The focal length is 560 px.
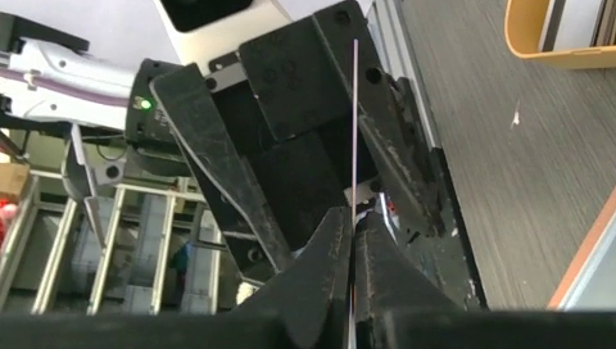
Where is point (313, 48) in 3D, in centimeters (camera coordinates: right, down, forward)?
(0.3, -5.9, 25.9)

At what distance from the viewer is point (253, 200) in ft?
0.74

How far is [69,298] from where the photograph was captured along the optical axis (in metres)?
4.12

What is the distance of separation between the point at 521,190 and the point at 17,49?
0.41 meters

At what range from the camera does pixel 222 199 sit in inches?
9.83

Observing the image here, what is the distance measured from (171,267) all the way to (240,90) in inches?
171.75

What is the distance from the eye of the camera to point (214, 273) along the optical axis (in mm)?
4335

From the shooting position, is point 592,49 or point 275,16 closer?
point 275,16

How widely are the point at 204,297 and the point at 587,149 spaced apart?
13.599 ft

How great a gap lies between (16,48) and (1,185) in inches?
173.09

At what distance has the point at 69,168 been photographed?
0.85 m

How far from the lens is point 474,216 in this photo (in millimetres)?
467

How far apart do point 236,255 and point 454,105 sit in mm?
339

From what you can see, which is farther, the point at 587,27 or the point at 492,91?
the point at 492,91

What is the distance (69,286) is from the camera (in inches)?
163.85

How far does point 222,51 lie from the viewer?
0.891ft

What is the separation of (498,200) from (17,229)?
14.417 ft

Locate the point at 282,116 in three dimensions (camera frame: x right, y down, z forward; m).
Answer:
(-0.011, -0.027, 0.259)

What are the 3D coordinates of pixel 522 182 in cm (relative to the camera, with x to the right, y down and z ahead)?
(16.4, 0.7, 40.8)

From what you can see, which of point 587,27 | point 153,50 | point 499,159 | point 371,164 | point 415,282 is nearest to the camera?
point 415,282

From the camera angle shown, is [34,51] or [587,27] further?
[34,51]

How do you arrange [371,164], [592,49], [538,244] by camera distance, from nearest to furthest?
[371,164]
[592,49]
[538,244]

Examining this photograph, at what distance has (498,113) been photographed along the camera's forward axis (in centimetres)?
45.4
